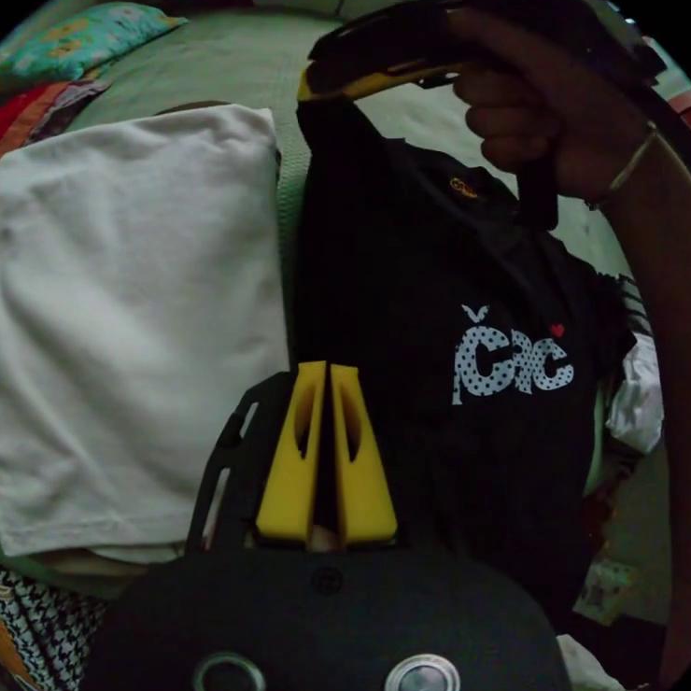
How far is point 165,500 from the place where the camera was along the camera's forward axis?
134 millimetres

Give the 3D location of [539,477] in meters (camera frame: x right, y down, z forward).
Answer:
(0.335, 0.209, 0.336)

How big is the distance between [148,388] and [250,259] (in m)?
0.12

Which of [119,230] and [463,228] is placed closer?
[119,230]

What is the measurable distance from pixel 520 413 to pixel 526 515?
17.9 centimetres

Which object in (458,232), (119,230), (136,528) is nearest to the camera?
(136,528)

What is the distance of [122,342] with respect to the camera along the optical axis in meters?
0.14

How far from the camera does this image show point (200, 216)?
17.8 centimetres

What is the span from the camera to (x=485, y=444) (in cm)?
31.9

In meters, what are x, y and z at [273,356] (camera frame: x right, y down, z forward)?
(-0.055, 0.007, 0.195)

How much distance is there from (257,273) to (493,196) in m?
0.48

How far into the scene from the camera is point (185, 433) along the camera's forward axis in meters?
0.14

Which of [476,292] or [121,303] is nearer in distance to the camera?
[121,303]

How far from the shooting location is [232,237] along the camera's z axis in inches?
7.49

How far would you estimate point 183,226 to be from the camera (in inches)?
6.75

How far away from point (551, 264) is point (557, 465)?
0.41 m

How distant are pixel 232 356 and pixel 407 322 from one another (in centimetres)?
19.8

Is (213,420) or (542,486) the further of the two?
(542,486)

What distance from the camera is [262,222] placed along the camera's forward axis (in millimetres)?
205

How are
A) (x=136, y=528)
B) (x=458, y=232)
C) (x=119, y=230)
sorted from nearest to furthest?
(x=136, y=528) → (x=119, y=230) → (x=458, y=232)

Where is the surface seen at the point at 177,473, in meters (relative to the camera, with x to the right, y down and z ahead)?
(-0.112, 0.083, 0.138)

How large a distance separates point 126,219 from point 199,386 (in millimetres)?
150

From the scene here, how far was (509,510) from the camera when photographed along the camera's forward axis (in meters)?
0.31
